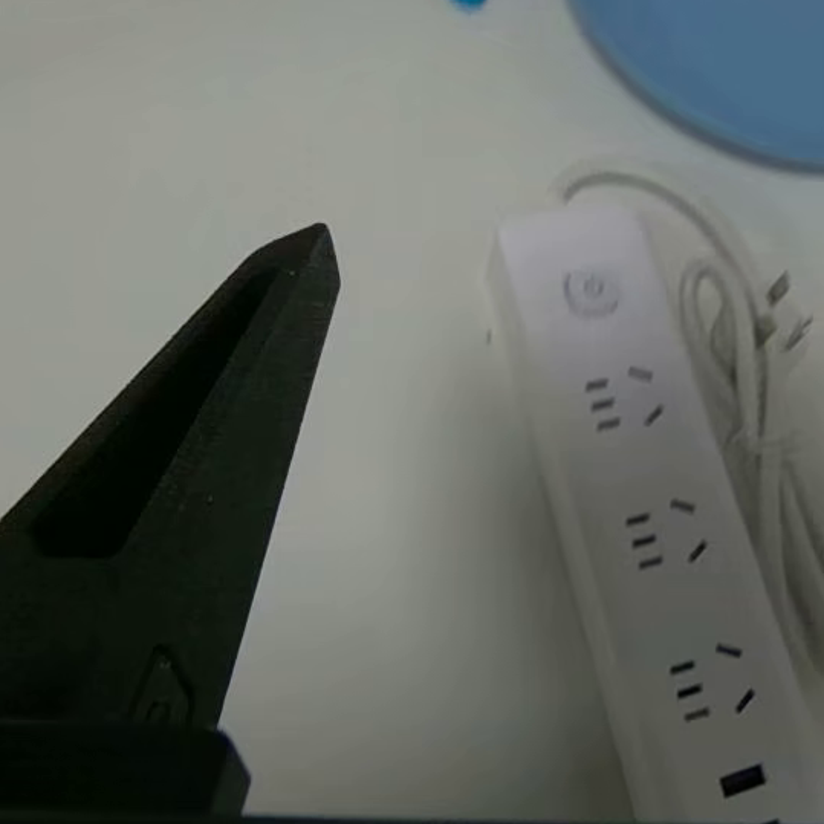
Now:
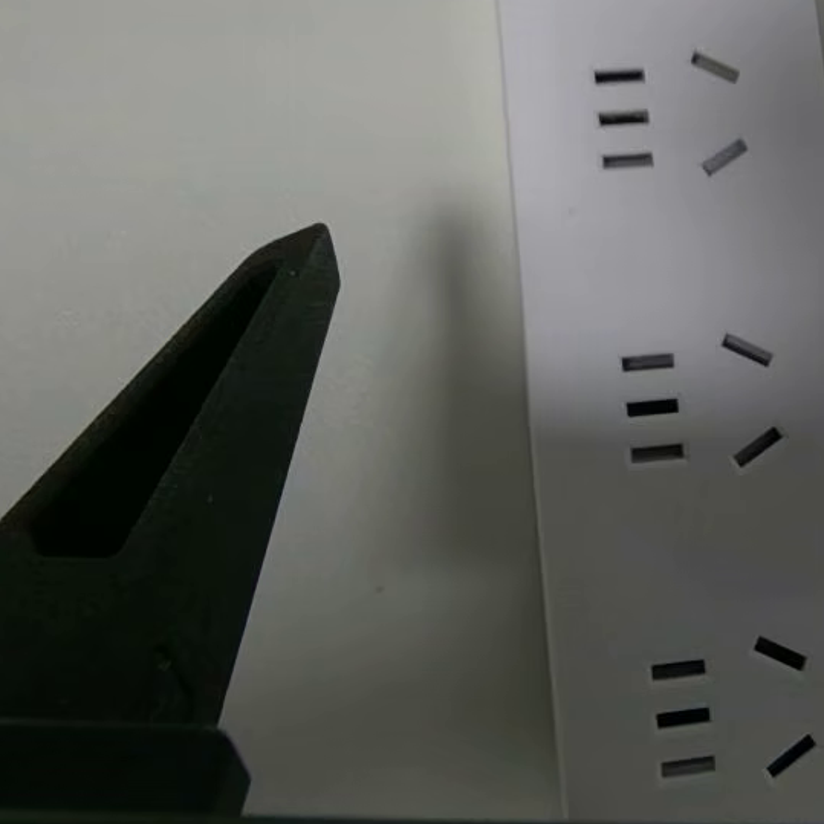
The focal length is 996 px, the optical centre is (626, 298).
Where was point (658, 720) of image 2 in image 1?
[677, 695]
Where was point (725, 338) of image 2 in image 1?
[672, 501]
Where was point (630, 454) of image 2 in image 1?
[638, 566]
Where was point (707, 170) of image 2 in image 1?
[646, 423]
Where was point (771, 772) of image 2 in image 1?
[737, 711]
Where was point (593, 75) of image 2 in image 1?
[585, 386]
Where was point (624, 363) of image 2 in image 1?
[627, 521]
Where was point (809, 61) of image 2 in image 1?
[683, 364]
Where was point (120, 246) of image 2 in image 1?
[334, 514]
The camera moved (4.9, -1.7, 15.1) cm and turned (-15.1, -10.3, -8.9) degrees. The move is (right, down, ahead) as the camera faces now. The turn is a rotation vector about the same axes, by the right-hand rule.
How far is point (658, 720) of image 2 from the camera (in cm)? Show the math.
In image 1: (677, 695)
Lens distortion: small
Corrected for the turn = (677, 695) rotated by (15.1, 10.3, 8.9) degrees = (811, 435)
Parallax in y = 435 - 720 = -285 px
Pixels from centre = 435 - 298 = 137 px
Depth = (focal length * move down - pixels from centre * move ahead) / parallax = (996 * (-1.7) - 137 * 15.1) / (-285) = (-1693.2 - 2068.7) / (-285) = -3761.9 / (-285) = 13.2 cm
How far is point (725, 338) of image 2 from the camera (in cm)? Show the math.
In image 1: (672, 501)
Lens distortion: small
Corrected for the turn = (672, 501) rotated by (15.1, 10.3, 8.9) degrees = (841, 256)
Parallax in x = 841 - 725 = 116 px
Pixels from centre = 841 - 626 = 215 px
Depth = (focal length * move right - pixels from centre * move ahead) / parallax = (996 * 4.9 - 215 * 15.1) / 116 = (4880.4 - 3246.5) / 116 = 1633.9 / 116 = 14.1 cm
